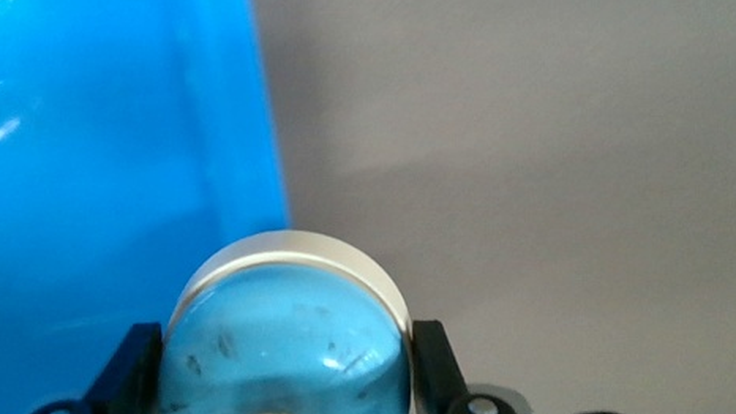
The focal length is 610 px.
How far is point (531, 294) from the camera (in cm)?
23.1
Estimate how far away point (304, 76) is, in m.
0.204
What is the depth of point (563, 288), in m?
0.231
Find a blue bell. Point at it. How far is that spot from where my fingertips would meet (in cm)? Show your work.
Where the fingertips would meet: pixel (285, 346), depth ≈ 16.4 cm
Blue bell: pixel (288, 381), depth ≈ 12.3 cm
Ahead = object depth - fingertip depth = 12.3 - 16.4 = -4.1 cm
Right of the fingertips ≈ 0.3 cm
Down from the fingertips ≈ -0.8 cm
Straight-line distance = sqrt(ahead^2 + right^2 + down^2) = sqrt((-4.1)^2 + 0.3^2 + (-0.8)^2) = 4.2 cm
